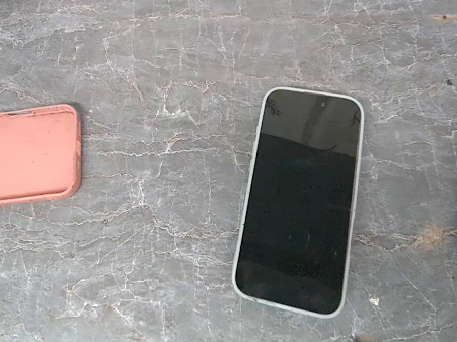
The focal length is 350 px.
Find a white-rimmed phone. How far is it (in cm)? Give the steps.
Pixel: (290, 268)
Edge pixels: (284, 308), (318, 92)
Span in the image = √((318 - 284)² + (308 - 92)²) = 219 px
True span ≈ 14.9 cm
Distance from the camera = focal length × true span / span in the image = 350 × 14.9 / 219 = 23.8 cm
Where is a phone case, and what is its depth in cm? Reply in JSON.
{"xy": [2, 158], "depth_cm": 29.1}
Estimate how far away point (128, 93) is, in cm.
29.5
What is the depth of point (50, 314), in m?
0.251
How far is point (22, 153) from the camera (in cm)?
29.0
